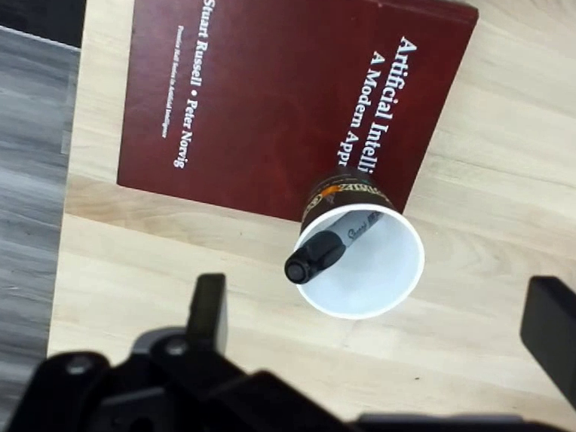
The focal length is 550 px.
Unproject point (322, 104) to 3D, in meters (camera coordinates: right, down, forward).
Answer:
(0.026, -0.086, 0.432)

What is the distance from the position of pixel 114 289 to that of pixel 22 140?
0.98m

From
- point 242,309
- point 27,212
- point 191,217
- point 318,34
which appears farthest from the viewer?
point 27,212

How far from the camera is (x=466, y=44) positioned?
0.41 m

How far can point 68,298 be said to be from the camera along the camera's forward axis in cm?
55.6

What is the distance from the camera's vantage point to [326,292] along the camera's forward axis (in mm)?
402

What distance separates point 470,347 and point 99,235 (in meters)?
0.40

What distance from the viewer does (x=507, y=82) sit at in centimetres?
46.5

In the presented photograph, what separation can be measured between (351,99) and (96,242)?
0.28m

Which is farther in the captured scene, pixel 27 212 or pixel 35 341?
pixel 35 341

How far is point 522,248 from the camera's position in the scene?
0.53 metres

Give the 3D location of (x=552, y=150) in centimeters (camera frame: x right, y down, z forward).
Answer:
(23.0, -5.7, 49.1)

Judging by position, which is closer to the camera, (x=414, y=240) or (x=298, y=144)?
(x=414, y=240)

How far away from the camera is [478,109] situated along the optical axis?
0.47 m

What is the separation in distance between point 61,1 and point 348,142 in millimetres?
1035

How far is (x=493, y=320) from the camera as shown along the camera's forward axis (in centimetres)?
57.3

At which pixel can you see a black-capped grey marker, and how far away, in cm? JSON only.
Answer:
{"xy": [325, 252], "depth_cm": 35.7}

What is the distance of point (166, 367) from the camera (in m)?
0.11
